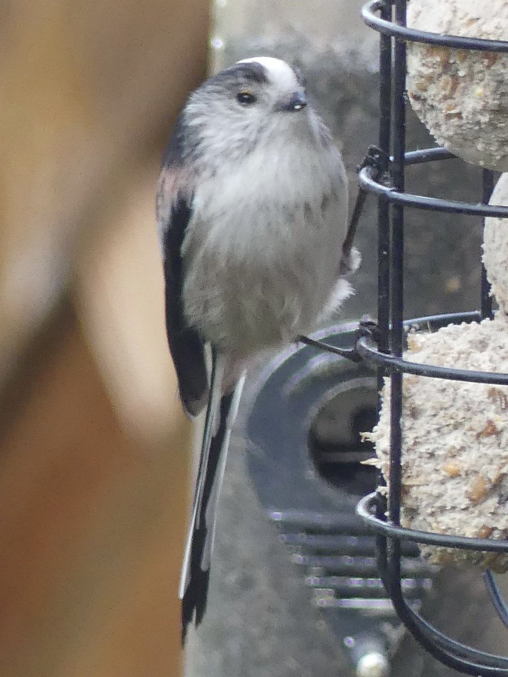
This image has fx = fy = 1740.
### What's the range from the camera to the bird? No need to be exact.
39 centimetres.

### From this vantage point, how far off is pixel (286, 47)? No need to be exact.
40 centimetres.

### For this image, determine the depth of pixel (331, 263). No need to be exact.
40 centimetres.

### please estimate depth for pixel (69, 406)
No need to be exact.
37 centimetres.

### Next, the distance between pixel (286, 47) and the bird at (246, 255). No need to be exact.
5 centimetres.

